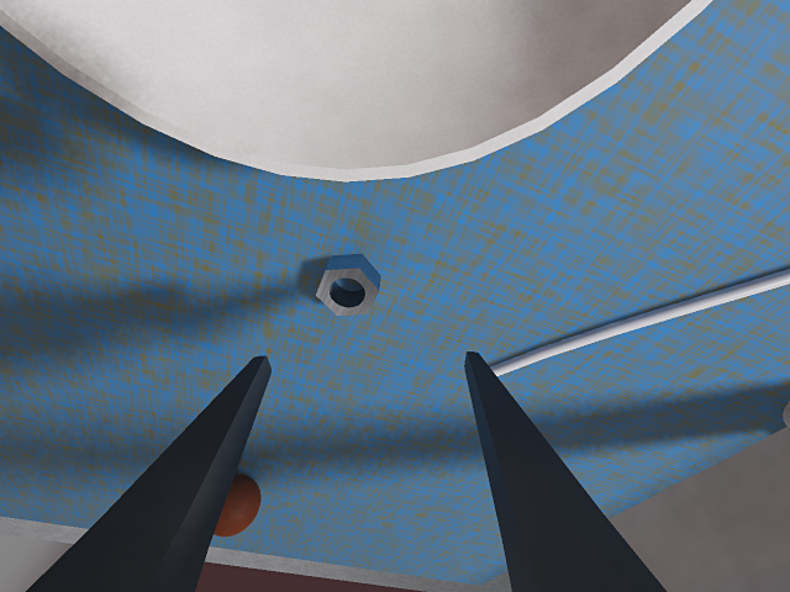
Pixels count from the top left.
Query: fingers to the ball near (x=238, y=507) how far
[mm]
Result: 233 millimetres in a straight line.
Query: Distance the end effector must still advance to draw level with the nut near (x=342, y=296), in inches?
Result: About 2.2 inches along the axis.
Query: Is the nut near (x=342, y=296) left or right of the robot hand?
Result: Easy: left.
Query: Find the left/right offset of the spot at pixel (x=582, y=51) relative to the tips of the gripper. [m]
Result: 0.051 metres right.
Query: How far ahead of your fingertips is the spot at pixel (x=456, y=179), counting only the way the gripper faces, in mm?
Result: Around 62 millimetres forward.
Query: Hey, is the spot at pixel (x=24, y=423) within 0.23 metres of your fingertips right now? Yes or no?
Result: No
